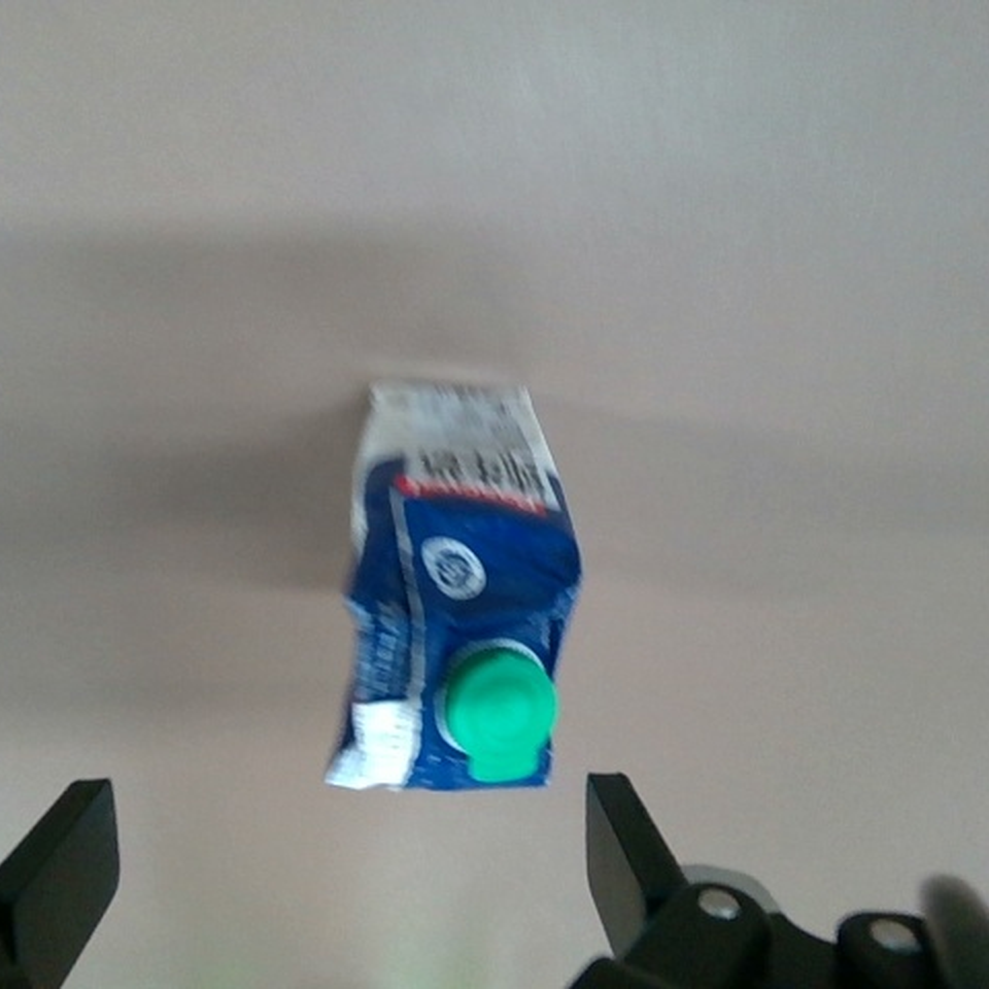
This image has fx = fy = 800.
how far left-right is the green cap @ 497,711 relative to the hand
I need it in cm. Right: 3.6 cm.
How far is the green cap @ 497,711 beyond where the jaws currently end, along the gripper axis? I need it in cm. 5.2 cm.
